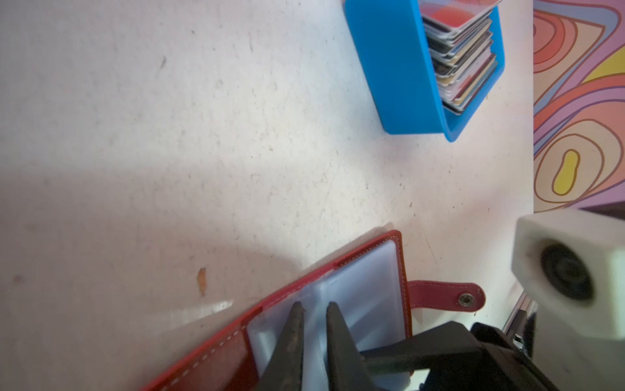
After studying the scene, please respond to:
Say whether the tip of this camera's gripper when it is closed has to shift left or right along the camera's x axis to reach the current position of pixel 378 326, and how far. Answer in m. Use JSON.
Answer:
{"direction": "right", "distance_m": 0.039}

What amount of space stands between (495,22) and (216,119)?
0.214 metres

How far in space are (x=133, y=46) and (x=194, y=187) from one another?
4.4 centimetres

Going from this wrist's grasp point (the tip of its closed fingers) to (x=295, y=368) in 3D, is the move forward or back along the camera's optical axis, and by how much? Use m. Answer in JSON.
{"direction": "back", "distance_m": 0.032}

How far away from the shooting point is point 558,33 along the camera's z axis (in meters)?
0.479

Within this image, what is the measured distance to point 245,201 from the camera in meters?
0.089

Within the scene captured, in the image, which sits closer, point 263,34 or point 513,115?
point 263,34

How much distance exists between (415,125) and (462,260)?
183 mm

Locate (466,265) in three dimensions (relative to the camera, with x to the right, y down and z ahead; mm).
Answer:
(167, 76, 241)

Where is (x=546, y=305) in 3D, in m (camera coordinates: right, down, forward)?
(0.087, 0.040, 0.083)

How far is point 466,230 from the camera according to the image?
239 mm

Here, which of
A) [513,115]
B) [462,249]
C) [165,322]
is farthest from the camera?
[513,115]

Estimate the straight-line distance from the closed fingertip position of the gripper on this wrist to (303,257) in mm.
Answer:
25

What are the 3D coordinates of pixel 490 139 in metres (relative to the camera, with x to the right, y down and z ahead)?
(0.231, -0.065, 0.288)

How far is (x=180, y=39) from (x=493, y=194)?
14.68 inches

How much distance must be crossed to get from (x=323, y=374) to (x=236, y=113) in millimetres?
120

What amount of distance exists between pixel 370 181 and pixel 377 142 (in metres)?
0.025

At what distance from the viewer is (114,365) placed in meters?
0.066

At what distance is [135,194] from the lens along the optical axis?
68 mm

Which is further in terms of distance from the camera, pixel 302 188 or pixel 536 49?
pixel 536 49

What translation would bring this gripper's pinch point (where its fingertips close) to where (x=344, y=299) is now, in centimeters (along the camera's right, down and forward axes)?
(1.7, 0.4, 2.4)

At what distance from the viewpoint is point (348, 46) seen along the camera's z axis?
124mm

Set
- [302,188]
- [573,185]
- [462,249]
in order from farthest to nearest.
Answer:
1. [573,185]
2. [462,249]
3. [302,188]

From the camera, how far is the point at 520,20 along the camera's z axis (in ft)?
1.264

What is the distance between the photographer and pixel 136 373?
0.069 meters

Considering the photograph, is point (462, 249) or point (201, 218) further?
point (462, 249)

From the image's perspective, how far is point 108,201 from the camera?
6.4cm
